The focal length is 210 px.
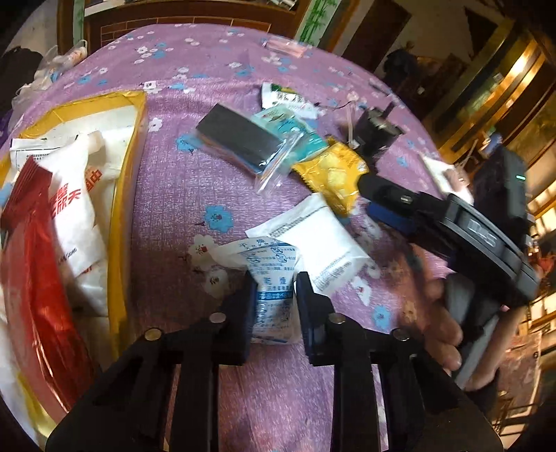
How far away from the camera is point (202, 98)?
180mm

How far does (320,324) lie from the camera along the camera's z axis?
78 mm

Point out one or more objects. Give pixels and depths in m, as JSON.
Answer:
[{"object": "white desiccant sachet", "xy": [273, 278], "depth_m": 0.114}]

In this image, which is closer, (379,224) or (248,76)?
(379,224)

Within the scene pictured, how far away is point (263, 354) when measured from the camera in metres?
0.119

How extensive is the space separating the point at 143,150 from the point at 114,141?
0.036m

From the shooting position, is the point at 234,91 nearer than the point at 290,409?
No

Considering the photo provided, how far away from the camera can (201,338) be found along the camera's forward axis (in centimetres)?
6.7

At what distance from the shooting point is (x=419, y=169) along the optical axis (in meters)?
0.310

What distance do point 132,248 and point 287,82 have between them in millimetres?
324

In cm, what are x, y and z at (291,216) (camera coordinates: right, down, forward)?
(1.2, -0.9, 16.6)

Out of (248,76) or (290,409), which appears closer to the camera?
(290,409)

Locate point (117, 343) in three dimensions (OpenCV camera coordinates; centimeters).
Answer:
(-6.4, 4.7, 6.0)

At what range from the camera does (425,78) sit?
193.0 cm

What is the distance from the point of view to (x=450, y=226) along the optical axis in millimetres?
81

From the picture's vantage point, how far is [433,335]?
0.128 m

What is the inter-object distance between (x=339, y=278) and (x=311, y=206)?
6.0 cm

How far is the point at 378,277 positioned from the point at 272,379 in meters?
0.123
